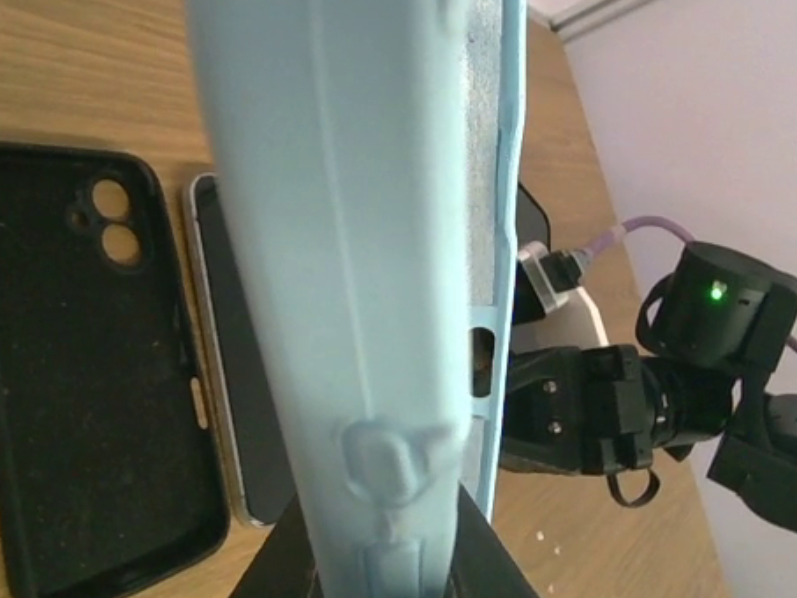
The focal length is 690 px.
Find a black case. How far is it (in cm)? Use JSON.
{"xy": [109, 500], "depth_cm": 22.5}
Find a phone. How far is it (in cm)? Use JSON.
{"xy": [259, 470], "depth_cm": 27.3}
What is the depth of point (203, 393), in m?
0.264
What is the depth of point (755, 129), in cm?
71.4
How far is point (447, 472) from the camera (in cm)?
5.6
